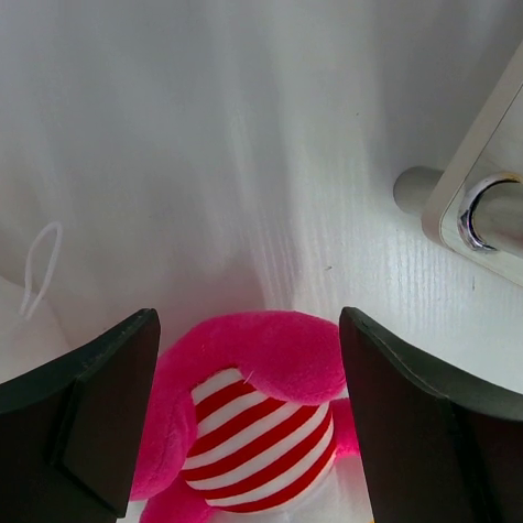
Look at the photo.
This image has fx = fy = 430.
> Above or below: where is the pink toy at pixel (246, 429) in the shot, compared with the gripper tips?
below
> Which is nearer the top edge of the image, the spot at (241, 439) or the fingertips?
the fingertips
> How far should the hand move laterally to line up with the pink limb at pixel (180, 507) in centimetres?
3 centimeters left
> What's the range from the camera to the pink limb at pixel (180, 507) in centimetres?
20 centimeters
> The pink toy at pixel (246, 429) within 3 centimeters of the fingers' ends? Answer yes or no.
no
